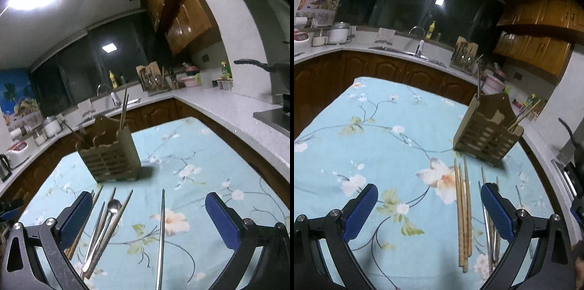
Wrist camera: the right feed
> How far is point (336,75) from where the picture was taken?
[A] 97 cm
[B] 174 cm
[A]
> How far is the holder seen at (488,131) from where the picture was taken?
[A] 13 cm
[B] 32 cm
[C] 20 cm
[B]
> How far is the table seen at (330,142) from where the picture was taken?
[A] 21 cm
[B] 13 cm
[A]
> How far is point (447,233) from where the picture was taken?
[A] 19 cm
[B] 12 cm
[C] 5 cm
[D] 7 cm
[A]
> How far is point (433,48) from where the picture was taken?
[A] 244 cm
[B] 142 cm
[B]
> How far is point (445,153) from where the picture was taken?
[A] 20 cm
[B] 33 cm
[B]
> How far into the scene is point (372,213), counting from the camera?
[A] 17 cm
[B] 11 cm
[A]
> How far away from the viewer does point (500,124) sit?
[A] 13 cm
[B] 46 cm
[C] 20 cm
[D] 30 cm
[D]
